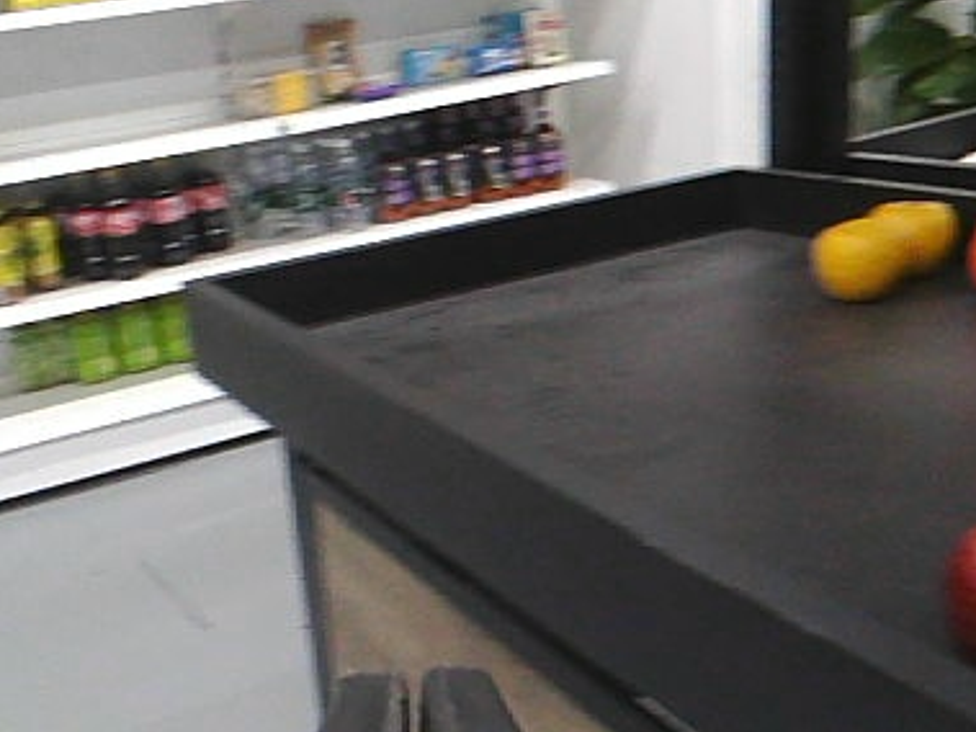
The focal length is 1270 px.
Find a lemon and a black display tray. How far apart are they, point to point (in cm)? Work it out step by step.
Lemon: at (858, 256), depth ≈ 119.9 cm
Black display tray: at (714, 472), depth ≈ 87.9 cm
Offset across the image ≈ 29.1 cm
Depth offset = 119.9 - 87.9 = 32.0 cm
Straight-line distance = √(offset across the image² + depth offset²) = √(29.1² + 32.0²) = 43.3 cm
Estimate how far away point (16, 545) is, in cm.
268.2
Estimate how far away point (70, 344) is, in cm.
312.6
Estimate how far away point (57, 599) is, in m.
2.420
